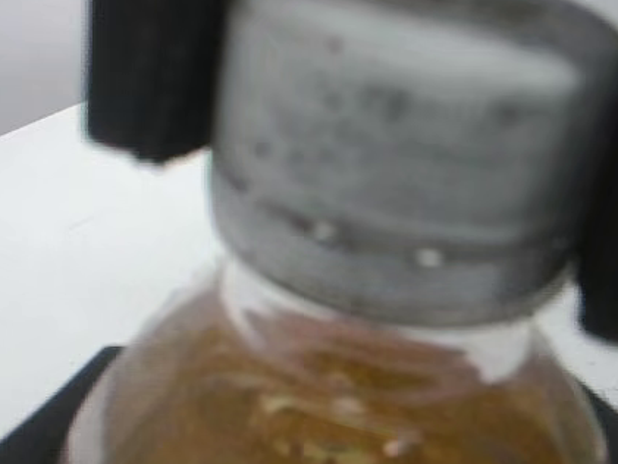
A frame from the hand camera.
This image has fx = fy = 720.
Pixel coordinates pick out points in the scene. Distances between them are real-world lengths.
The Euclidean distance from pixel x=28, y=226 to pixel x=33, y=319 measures 0.097 metres.
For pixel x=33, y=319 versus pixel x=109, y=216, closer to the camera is pixel x=33, y=319.
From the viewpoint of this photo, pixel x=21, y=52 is 0.678 metres away.
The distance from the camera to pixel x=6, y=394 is 0.321 metres.
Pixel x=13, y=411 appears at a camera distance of 0.312 metres.
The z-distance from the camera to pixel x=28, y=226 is 0.444 metres.
